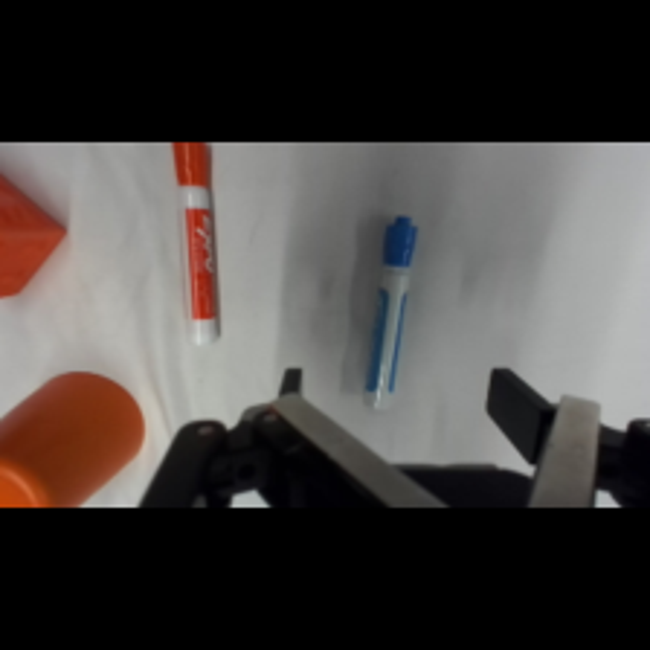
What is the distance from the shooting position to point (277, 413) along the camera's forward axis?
10.5 centimetres

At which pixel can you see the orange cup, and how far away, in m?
[65, 436], 0.191 m

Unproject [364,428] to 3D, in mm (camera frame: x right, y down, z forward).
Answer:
(27, 71, 251)

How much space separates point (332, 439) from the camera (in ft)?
0.296

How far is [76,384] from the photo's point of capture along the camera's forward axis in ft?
0.728

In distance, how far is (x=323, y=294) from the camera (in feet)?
0.752

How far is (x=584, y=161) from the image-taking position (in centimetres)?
21.7

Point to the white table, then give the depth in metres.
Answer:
(552,248), 0.229 metres

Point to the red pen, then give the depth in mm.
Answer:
(198, 242), 204 mm

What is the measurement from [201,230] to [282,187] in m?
0.055

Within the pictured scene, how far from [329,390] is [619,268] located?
0.211 metres

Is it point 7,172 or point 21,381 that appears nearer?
point 7,172

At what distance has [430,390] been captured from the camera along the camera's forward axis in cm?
24.8

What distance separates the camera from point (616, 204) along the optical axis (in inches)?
8.84

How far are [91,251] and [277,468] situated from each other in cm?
19.4

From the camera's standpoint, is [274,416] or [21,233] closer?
[274,416]

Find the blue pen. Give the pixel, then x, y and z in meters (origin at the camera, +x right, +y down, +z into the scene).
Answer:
(387, 309), at (0.038, -0.013, 0.215)

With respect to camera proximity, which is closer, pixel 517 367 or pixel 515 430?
pixel 515 430

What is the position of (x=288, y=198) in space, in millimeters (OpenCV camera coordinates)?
(-23, -80, 214)

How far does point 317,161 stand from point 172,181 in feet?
0.285

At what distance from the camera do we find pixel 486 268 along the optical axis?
0.756 ft

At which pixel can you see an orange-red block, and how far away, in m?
[24,233], 0.186 m
